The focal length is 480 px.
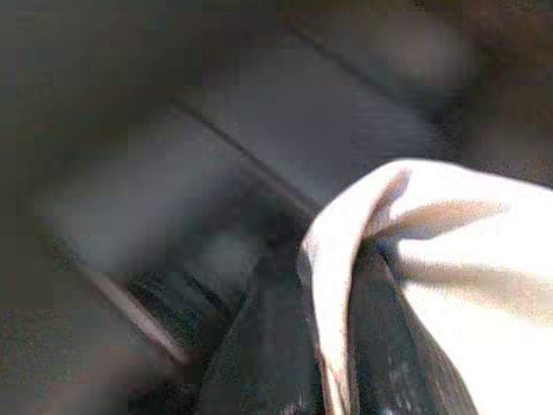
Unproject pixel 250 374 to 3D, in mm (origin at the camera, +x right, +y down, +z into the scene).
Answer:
(-3, 22, 61)

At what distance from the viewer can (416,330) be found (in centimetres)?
6.6

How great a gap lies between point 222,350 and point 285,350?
0.038 feet

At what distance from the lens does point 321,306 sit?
2.78 inches

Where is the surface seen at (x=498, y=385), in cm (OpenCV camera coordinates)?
(3.7, 3.0, 7.8)

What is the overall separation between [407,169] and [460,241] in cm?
1.6

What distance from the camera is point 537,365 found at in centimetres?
7.9

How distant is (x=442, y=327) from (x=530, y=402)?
0.018 m

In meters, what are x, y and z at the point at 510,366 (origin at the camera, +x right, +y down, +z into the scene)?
(0.040, 0.027, 0.079)

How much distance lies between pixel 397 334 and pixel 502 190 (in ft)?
0.124

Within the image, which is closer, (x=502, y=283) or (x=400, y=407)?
(x=400, y=407)

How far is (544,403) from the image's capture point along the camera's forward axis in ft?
0.249

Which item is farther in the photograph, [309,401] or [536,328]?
[536,328]

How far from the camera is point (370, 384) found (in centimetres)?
6.0

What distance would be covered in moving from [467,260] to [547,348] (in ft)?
0.065

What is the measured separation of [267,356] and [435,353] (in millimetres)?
23

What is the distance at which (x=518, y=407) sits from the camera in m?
0.076

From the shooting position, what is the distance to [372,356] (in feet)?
0.205

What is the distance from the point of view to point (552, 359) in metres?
0.079

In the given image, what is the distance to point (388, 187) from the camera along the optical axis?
85 mm
